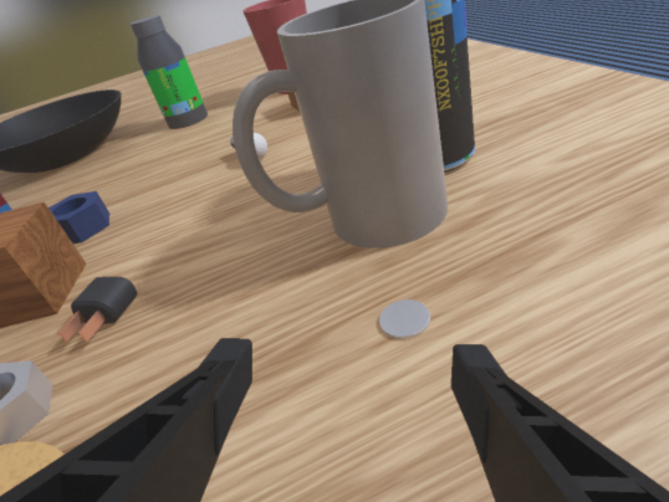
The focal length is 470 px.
Question: Give the 3D distance separating the can at <444, 21> and the plug at <98, 306>.
Answer: Roughly 9.1 inches.

Question: Give the 3D distance separating the coin at <404, 319> and the mug at <358, 118>.
Answer: Roughly 3.6 inches.

Question: Give the 3D distance separating the nut at <6, 413> and the cube at <10, 269>.
Answer: Roughly 3.4 inches.

Question: Give the 3D distance separating the spot at pixel <27, 384> and the spot at pixel <654, 242>.
Answer: Roughly 10.9 inches.

